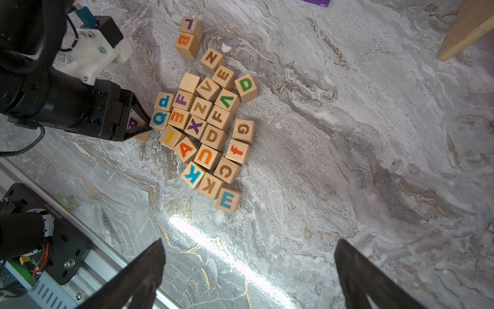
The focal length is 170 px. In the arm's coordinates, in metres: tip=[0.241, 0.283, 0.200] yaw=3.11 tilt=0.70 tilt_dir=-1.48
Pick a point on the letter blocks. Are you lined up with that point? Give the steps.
Letter blocks: at (208, 120)
Where the gripper would land if lowered straight down: (259, 214)
Offset right in the picture ≈ -0.079 m
Offset up in the picture ≈ 0.137 m
Picture right, in the arm's axes = (cos(yaw), sin(yaw)) = (cos(3.11), sin(3.11)) = (-1.000, 0.032)
Picture up, in the arm's axes = (-sin(yaw), cos(yaw)) = (-0.032, -1.000)
Move = offset right × picture right + offset up × picture up = -0.079 × (-1.000, 0.032) + 0.137 × (-0.032, -1.000) = (0.075, -0.140) m
New position = tip + move = (0.241, 0.283) + (0.075, -0.140) = (0.316, 0.143) m
Length of the move = √(0.075² + (-0.140)²) = 0.159 m
Lined up (within 0.02 m)? 0.159 ≥ 0.02, so no
